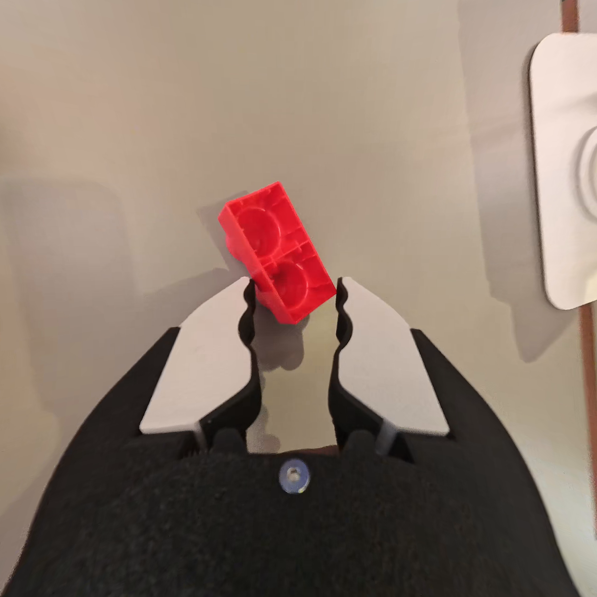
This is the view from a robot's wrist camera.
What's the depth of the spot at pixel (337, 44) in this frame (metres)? 0.162 m
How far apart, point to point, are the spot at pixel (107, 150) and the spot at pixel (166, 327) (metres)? 0.099 m
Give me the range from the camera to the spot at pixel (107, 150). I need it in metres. 0.133 m
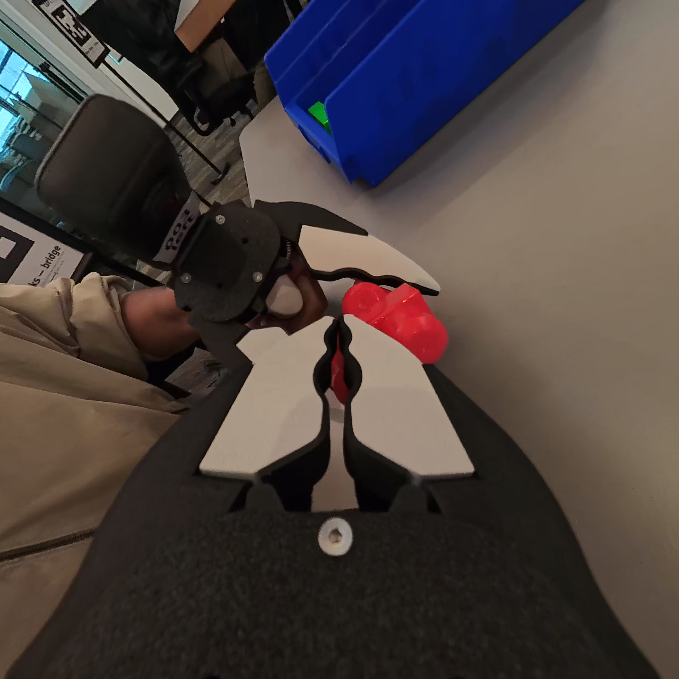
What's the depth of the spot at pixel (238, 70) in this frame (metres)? 1.481 m
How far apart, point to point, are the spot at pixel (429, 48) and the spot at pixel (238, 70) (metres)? 1.811 m
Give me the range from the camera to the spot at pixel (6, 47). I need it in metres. 2.985 m
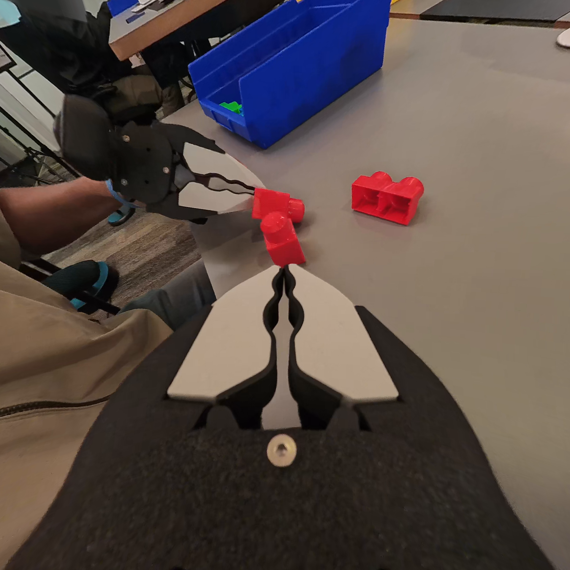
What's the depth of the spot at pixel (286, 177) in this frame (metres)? 0.346 m
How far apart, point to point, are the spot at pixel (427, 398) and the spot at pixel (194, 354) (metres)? 0.067 m
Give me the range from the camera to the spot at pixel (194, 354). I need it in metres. 0.075 m
